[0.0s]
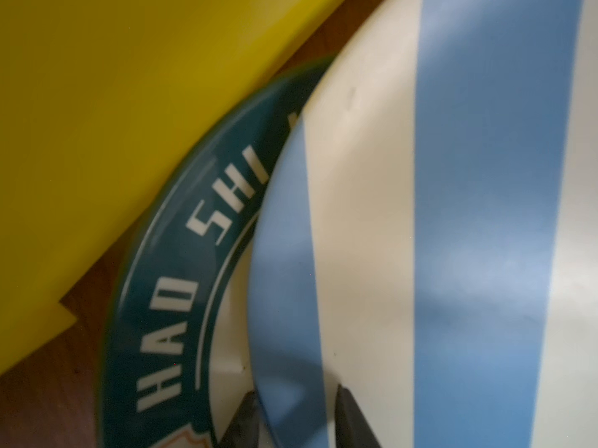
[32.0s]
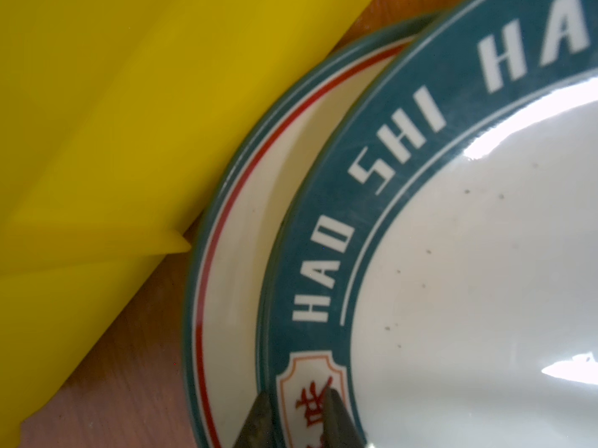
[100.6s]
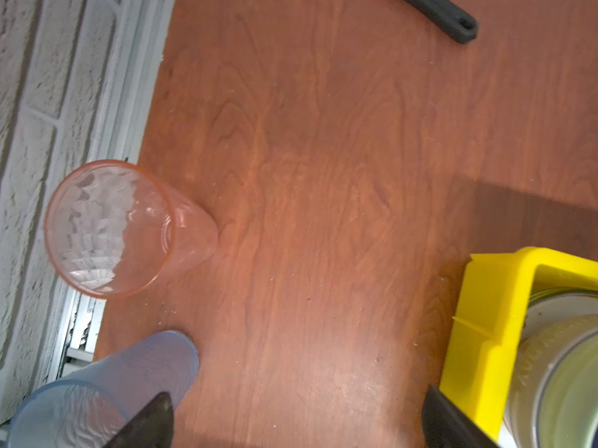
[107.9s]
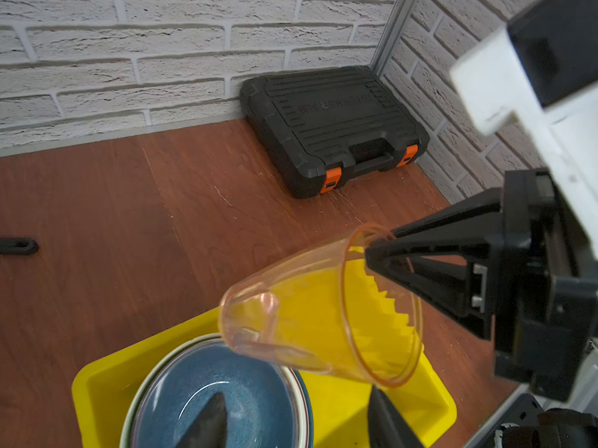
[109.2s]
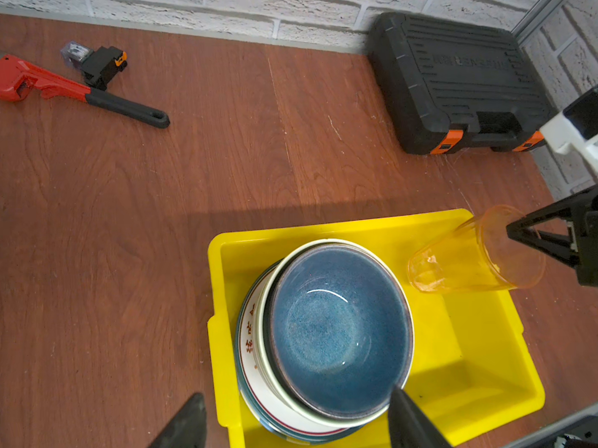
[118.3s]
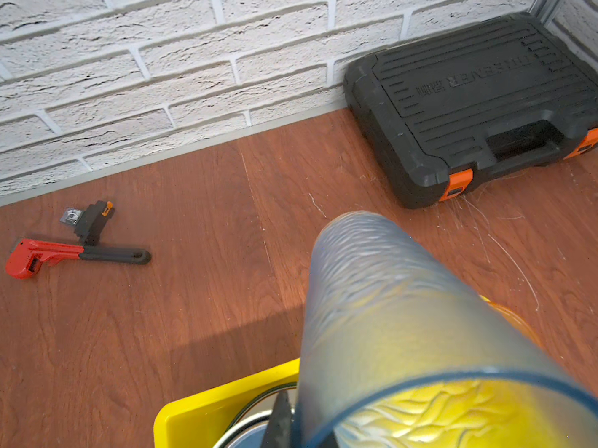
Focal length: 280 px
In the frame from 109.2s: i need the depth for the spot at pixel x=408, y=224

about 37.5 cm

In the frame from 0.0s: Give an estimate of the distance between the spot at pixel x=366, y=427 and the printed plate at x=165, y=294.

about 6.6 cm

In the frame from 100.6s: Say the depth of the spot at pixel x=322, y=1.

about 33.9 cm

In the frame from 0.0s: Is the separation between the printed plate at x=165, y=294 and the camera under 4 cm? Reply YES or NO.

NO

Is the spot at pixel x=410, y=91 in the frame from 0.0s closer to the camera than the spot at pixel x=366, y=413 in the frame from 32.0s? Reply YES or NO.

YES

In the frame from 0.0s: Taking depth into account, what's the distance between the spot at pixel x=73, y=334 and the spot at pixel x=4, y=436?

about 3.7 cm

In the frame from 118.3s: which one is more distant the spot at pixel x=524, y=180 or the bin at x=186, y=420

the spot at pixel x=524, y=180

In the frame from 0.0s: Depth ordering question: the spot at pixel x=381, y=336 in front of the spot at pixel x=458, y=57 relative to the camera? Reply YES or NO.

NO

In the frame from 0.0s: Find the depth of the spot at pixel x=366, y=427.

about 7.2 cm

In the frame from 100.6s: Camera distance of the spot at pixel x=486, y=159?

about 32.5 cm

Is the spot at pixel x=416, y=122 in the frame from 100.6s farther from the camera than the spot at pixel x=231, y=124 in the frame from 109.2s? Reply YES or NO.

NO

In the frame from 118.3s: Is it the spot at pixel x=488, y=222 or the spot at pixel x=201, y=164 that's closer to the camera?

the spot at pixel x=488, y=222

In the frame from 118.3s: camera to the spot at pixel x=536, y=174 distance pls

about 48.3 cm

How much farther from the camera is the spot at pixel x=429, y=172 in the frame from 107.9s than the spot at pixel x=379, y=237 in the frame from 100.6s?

45.6 cm

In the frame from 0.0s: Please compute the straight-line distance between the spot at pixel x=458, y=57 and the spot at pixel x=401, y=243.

about 5.0 cm

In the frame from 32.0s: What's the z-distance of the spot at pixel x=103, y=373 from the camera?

about 12.0 cm

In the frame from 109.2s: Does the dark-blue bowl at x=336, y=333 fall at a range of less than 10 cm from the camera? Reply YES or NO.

NO

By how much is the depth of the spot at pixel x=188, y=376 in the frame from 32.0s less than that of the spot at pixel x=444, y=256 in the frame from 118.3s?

32.0 cm

